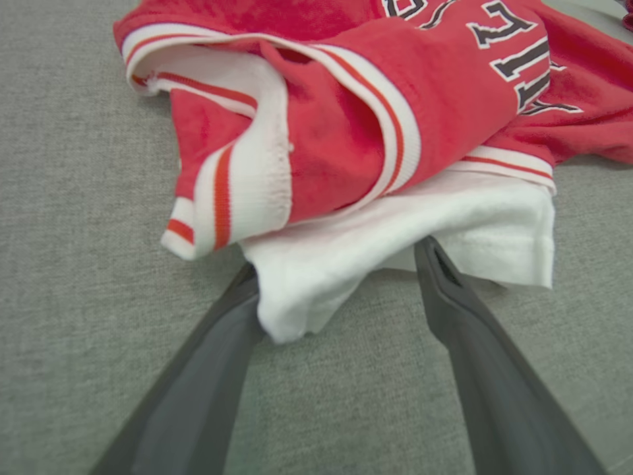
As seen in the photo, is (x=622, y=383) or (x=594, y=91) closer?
(x=622, y=383)

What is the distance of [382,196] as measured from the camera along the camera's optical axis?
10.6 cm

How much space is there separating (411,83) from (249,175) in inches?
2.59

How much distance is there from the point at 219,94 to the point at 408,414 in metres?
0.133

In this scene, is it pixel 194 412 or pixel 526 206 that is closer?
pixel 194 412

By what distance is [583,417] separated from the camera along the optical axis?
0.113 m

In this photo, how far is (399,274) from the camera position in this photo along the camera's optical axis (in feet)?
0.396

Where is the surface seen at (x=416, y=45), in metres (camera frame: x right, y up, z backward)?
(0.037, 0.070, -0.112)

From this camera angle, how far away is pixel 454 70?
0.377ft

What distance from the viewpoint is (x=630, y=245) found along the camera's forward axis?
0.147 m

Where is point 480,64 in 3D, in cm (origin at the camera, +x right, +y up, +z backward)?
(6.8, 7.2, -12.5)

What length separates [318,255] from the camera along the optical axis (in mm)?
89

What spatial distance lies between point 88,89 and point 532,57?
8.07 inches

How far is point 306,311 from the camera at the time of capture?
8.7cm

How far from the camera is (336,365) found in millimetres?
106

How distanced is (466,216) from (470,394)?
2.32 inches

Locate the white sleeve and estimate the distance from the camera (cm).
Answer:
[380, 231], 9.4 cm

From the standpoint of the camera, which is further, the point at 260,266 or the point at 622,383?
the point at 622,383
